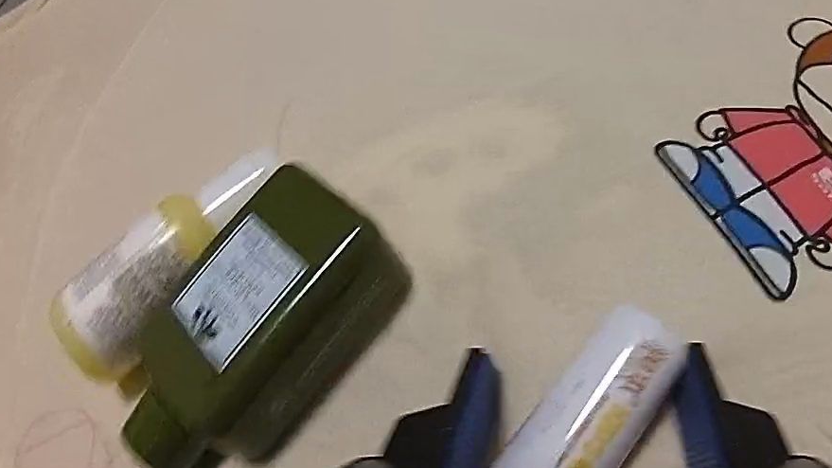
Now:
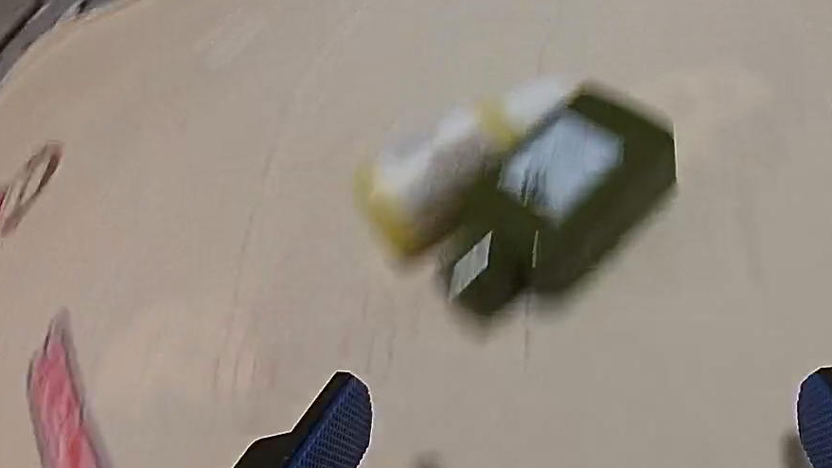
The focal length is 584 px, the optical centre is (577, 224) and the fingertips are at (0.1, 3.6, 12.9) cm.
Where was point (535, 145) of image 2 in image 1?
[214, 262]
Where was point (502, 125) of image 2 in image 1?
[196, 233]
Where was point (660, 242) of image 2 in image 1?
[378, 381]
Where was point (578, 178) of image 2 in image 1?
[249, 313]
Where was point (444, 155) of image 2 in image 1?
[127, 280]
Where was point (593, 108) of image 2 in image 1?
[284, 201]
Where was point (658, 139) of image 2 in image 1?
[355, 244]
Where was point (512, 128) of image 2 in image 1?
[202, 234]
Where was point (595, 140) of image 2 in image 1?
[274, 259]
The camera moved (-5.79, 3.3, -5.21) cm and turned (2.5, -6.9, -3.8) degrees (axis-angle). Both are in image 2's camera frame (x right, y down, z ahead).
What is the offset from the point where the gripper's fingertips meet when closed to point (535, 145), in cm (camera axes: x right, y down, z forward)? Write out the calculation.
Match in image 1: (214, 262)
Lens distortion: too large to triangulate
Depth ~ 17.8 cm
Right of the camera = (x - centre x) * depth / focal length = (535 - 577) * 17.8 / 584 = -1.3 cm
Down from the camera = (y - centre y) * depth / focal length = (145 - 224) * 17.8 / 584 = -2.4 cm
From the fingertips = (right, down, depth) - fingertips = (-1.3, -2.4, 17.8) - (0.1, 3.6, 12.9) = (-1.4, -6.0, 4.9) cm
If I closed now, would that point be between the fingertips? no
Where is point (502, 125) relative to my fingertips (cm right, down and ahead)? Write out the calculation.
Match in image 1: (196, 233)
Lens distortion: too large to triangulate
Depth ~ 18.7 cm
Right of the camera = (x - centre x) * depth / focal length = (502 - 577) * 18.7 / 584 = -2.4 cm
Down from the camera = (y - centre y) * depth / focal length = (125 - 224) * 18.7 / 584 = -3.2 cm
From the fingertips = (right, down, depth) - fingertips = (-2.4, -3.2, 18.7) - (0.1, 3.6, 12.9) = (-2.5, -6.8, 5.8) cm
If I closed now, would that point be between the fingertips? no
